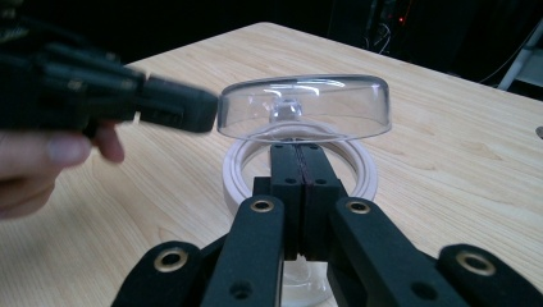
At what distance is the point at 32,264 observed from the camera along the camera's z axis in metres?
0.198

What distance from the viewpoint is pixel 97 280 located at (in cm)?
18.9

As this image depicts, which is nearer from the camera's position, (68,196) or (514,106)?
(68,196)

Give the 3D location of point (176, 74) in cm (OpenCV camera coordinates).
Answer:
(-14.6, -12.1, 42.6)

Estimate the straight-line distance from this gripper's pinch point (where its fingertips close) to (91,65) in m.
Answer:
0.121

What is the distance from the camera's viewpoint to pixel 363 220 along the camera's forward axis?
2.63 inches

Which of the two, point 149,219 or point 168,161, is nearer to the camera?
point 149,219

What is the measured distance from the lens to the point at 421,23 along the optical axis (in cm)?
143.1

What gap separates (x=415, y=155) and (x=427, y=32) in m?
1.432

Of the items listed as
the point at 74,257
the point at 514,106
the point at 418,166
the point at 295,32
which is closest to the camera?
the point at 74,257

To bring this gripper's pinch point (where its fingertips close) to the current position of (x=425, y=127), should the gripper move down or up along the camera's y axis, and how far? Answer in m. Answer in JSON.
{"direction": "up", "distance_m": 0.037}

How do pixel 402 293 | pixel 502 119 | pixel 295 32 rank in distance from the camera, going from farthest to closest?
pixel 295 32 → pixel 502 119 → pixel 402 293

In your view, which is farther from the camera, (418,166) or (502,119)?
(502,119)

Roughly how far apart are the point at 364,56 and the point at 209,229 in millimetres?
407

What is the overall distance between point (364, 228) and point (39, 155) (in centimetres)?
14.2

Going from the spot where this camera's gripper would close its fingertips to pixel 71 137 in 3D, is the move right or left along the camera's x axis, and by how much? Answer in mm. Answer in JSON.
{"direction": "left", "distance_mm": 104}

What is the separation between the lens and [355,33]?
1431 mm

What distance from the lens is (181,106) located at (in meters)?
0.146

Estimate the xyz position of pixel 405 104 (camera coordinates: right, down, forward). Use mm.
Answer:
(177, -65, 366)

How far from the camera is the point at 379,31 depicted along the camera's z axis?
66.30 inches

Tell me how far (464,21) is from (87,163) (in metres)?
1.525

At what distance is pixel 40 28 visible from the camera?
0.476 feet

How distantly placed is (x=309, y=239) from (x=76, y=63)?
14.7 cm

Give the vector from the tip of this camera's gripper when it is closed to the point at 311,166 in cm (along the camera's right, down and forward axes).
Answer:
(0.4, -0.2, -2.3)

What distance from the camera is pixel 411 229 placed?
22.2cm

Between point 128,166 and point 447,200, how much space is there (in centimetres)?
29.9

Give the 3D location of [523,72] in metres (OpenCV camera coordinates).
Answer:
(1.132, -0.365, 1.243)
